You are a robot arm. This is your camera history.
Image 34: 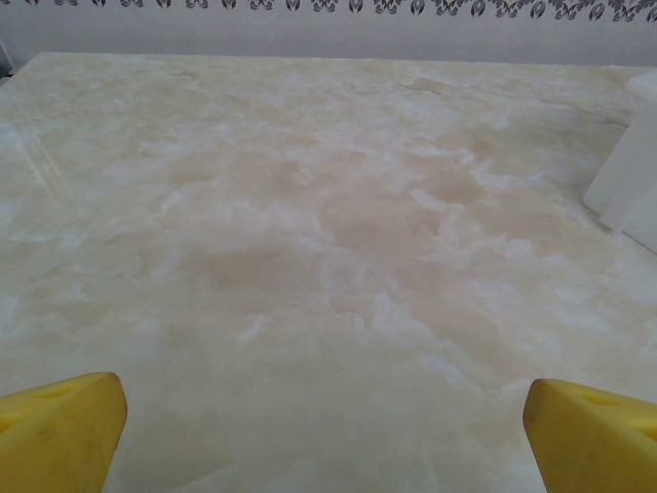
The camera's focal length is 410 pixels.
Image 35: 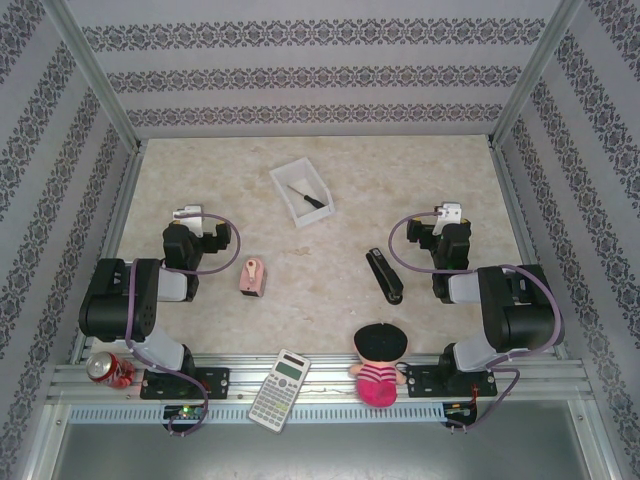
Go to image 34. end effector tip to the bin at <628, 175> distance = 22.3 centimeters
